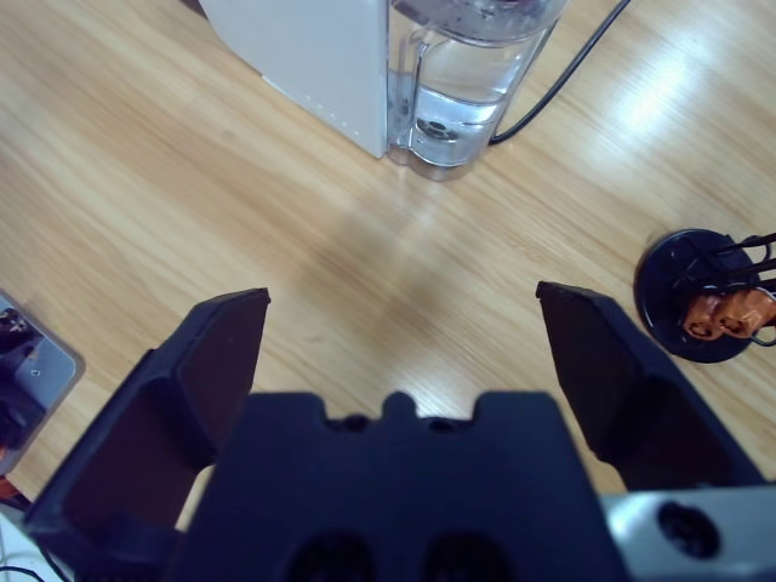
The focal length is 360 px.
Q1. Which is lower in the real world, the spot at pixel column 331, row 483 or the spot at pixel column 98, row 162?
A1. The spot at pixel column 98, row 162 is lower.

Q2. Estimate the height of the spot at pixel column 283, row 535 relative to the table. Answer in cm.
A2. Its height is 24.4 centimeters.

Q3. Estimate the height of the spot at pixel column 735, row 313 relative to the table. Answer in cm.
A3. It's 6.7 centimeters up.

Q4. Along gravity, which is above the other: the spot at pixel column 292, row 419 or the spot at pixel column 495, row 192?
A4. The spot at pixel column 292, row 419 is higher.

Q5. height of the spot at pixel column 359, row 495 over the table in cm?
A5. Its height is 24.2 centimeters.

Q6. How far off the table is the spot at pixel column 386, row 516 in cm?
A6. Its height is 24.4 centimeters.

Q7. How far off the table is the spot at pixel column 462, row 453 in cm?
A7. Its height is 23.8 centimeters.

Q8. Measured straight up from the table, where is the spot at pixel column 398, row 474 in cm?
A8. It's 24.0 centimeters up.

